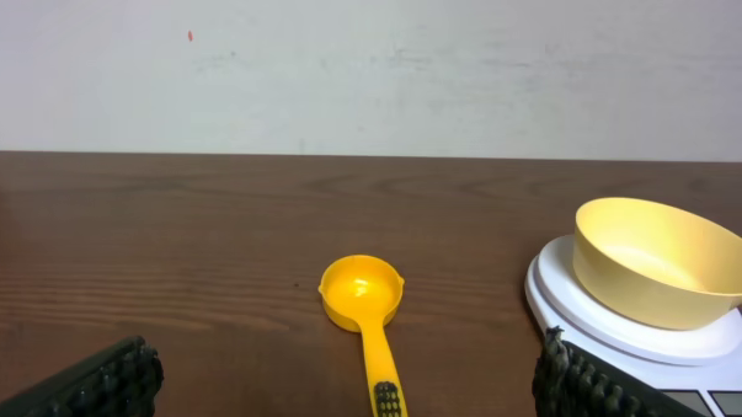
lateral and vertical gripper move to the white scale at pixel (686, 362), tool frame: Right 22.1 cm / down 12.5 cm
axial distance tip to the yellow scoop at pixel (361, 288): 21.8 cm
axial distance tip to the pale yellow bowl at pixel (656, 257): 21.1 cm
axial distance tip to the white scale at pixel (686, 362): 12.3 cm
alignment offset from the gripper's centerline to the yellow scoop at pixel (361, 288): Right 0.9 cm / down 13.4 cm
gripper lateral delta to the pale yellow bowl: Right 25.3 cm
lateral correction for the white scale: Right
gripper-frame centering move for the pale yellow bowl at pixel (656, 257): Right 25.3 cm / down 9.8 cm
